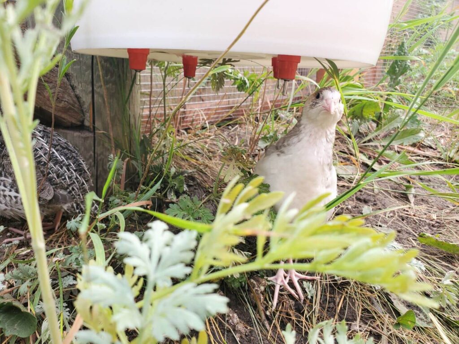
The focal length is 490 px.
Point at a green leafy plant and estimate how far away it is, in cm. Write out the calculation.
Pixel: (190, 209)
Opposite edges: (169, 205), (214, 216)
Span in pixels = sqrt((214 - 169)**2 + (216 - 205)**2) = 46 px
Real span ~ 4.1 cm
Depth = focal length * real span / span in pixels = 490 * 4.1 / 46 = 43.7 cm
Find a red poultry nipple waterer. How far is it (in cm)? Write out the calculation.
Pixel: (287, 69)
Opposite edges: (283, 94), (289, 55)
Span in pixels = sqrt((289 - 283)**2 + (94 - 55)**2) = 39 px
Real span ~ 3.4 cm
Depth = focal length * real span / span in pixels = 490 * 3.4 / 39 = 42.7 cm
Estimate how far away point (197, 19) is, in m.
0.342
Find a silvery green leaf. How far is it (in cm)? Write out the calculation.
Pixel: (158, 253)
Opposite edges: (117, 248), (192, 256)
Span in pixels = sqrt((192 - 117)**2 + (256 - 248)**2) = 75 px
Real span ~ 3.7 cm
Depth = focal length * real span / span in pixels = 490 * 3.7 / 75 = 24.2 cm
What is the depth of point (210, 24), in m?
0.344
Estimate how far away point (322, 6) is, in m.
0.348
